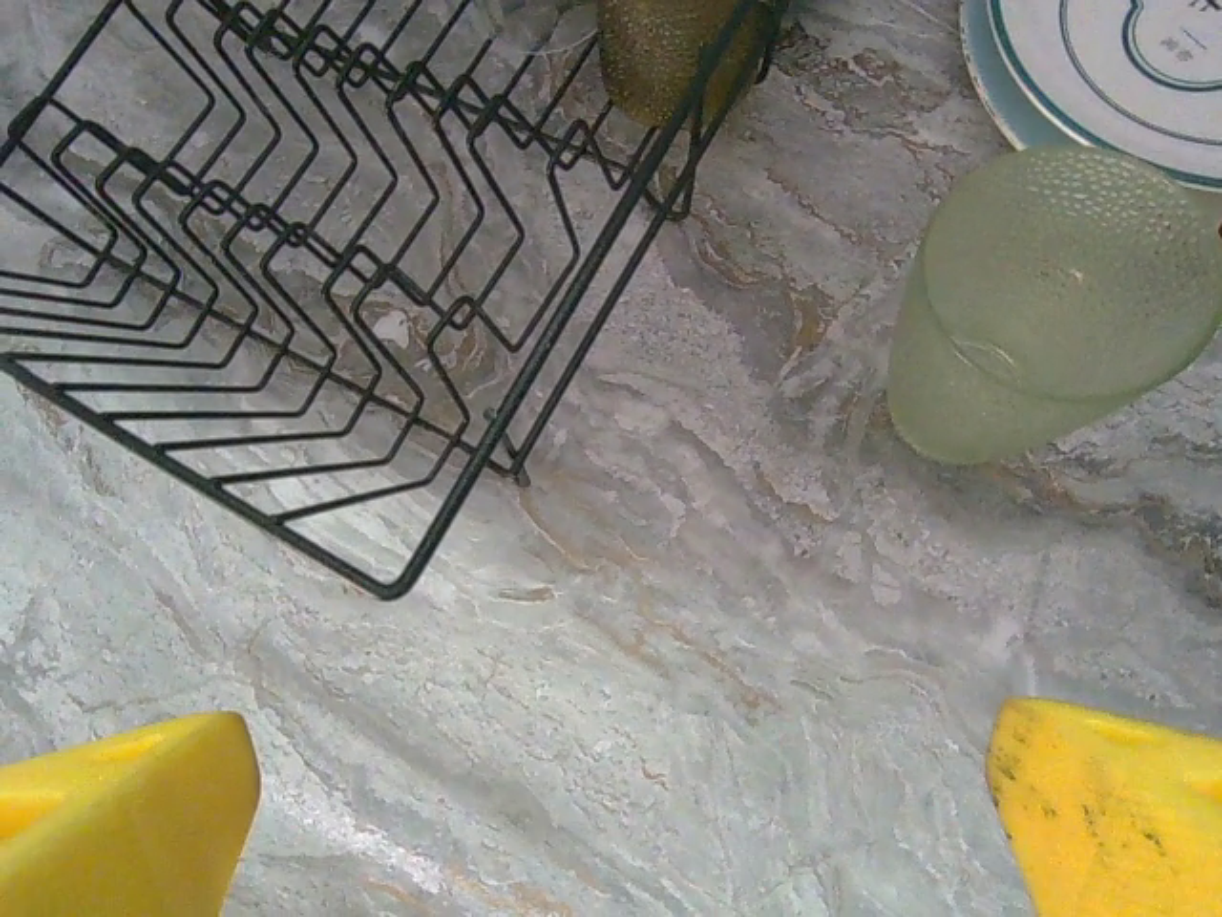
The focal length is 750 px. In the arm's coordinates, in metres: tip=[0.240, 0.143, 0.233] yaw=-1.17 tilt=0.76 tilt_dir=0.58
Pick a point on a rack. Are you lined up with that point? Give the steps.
Rack: at (218, 272)
Going straight down, the gripper lands at: (712, 708)
Error right in the image ≈ -0.248 m
Error up in the image ≈ 0.223 m
Image right, in the arm's axes = (cos(yaw), sin(yaw)) = (cos(-1.17), sin(-1.17)) = (0.390, -0.921)
Image up, in the arm's axes = (-sin(yaw), cos(yaw)) = (0.921, 0.390)
Move = error right × image right + error up × image up = -0.248 × (0.390, -0.921) + 0.223 × (0.921, 0.390) = (0.109, 0.315) m
Target = tip + move = (0.240, 0.143) + (0.109, 0.315) = (0.349, 0.458) m
Distance to move = √(0.109² + 0.315²) = 0.333 m
Lined up (within 0.02 m)? 0.333 ≥ 0.02, so no
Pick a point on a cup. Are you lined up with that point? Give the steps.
Cup: at (1062, 291)
Going straight down, the gripper lands at: (712, 708)
Error right in the image ≈ 0.109 m
Error up in the image ≈ 0.108 m
Image right, in the arm's axes = (cos(yaw), sin(yaw)) = (cos(-1.17), sin(-1.17)) = (0.390, -0.921)
Image up, in the arm's axes = (-sin(yaw), cos(yaw)) = (0.921, 0.390)
Move = error right × image right + error up × image up = 0.109 × (0.390, -0.921) + 0.108 × (0.921, 0.390) = (0.142, -0.058) m
Target = tip + move = (0.240, 0.143) + (0.142, -0.058) = (0.382, 0.085) m
Distance to move = √(0.142² + (-0.058)²) = 0.153 m
Lined up (within 0.02 m)? 0.153 ≥ 0.02, so no
